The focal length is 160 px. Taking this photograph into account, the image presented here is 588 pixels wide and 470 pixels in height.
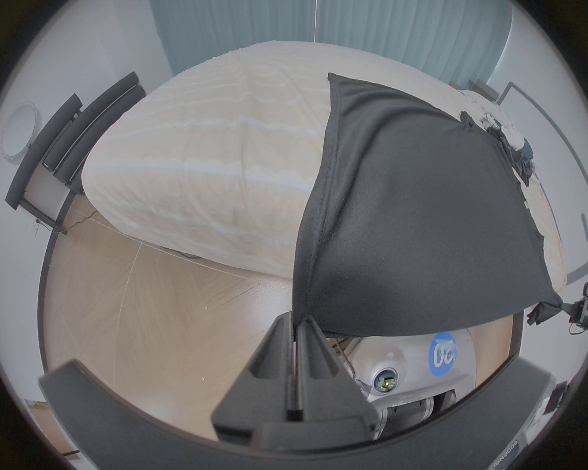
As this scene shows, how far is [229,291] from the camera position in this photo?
1.660 feet

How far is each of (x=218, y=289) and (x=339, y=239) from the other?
1.689ft

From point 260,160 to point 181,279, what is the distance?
0.599 meters

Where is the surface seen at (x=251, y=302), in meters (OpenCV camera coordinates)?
(-0.139, 0.223, 0.495)

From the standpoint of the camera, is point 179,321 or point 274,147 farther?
point 179,321

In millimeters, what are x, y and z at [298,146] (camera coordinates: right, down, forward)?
(5, -93, 154)

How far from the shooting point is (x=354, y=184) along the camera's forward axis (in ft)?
0.456

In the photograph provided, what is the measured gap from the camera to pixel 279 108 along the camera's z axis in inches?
7.28

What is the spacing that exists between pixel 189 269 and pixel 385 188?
65.1cm

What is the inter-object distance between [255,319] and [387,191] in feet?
1.677

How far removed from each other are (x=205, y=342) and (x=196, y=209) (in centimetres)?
51.8

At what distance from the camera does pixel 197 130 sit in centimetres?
16.8

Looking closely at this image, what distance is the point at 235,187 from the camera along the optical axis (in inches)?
5.78

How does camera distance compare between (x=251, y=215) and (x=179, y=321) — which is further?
(x=179, y=321)

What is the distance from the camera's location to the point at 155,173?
152 mm

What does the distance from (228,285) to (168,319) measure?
29.6 centimetres

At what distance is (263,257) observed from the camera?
234 millimetres

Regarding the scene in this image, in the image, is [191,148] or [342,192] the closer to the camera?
[342,192]

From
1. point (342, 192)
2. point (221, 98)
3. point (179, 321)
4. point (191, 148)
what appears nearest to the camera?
point (342, 192)

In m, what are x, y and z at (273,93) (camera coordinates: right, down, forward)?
(-0.034, -0.233, 0.208)

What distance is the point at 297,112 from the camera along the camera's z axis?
0.593 ft

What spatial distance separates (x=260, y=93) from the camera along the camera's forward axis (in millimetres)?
207

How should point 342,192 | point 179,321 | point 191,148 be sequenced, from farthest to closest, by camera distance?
point 179,321 → point 191,148 → point 342,192
